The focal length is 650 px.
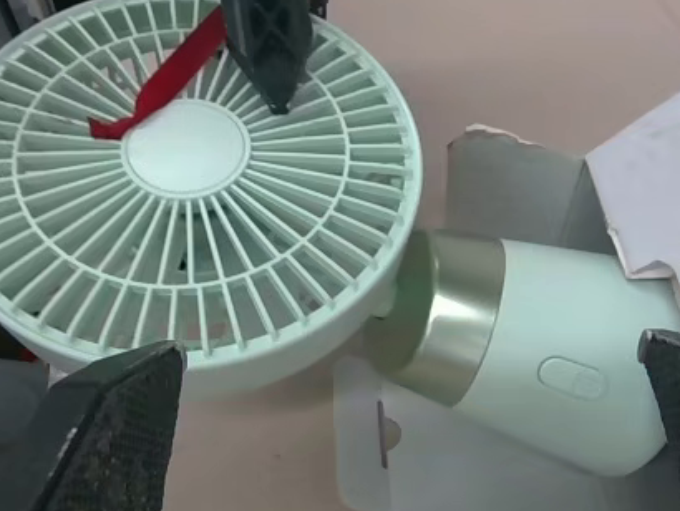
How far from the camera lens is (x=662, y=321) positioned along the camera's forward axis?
0.566 feet

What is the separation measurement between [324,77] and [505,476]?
161 millimetres

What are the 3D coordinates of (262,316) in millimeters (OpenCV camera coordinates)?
(-21, 16, 172)

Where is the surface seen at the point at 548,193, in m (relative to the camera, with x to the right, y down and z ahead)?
(0.074, -0.022, 0.230)

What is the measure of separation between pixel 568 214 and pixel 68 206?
16.6 centimetres

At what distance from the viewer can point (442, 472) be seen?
0.806 ft

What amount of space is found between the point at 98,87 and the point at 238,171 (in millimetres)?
58

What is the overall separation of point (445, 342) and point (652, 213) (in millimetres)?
68

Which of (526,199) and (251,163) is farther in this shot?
(526,199)

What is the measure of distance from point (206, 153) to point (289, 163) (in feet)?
0.08

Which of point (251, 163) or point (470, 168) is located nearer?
point (251, 163)

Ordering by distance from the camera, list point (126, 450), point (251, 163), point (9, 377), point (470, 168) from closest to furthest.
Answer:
point (126, 450) < point (251, 163) < point (470, 168) < point (9, 377)

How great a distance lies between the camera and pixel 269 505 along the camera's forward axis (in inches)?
9.68

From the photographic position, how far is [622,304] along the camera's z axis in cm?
17.7

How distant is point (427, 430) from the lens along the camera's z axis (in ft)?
0.84

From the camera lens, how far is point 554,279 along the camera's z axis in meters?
0.18

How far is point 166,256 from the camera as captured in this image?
17.6 centimetres

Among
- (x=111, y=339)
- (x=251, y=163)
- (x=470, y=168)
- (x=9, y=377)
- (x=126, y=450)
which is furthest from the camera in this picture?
(x=9, y=377)

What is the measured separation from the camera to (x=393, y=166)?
0.20 m

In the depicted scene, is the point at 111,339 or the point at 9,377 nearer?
the point at 111,339

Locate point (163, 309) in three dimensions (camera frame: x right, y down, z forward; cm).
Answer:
(-4.6, 1.4, 17.0)

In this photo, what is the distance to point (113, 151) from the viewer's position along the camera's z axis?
7.62 inches

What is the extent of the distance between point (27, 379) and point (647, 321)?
1.313 ft
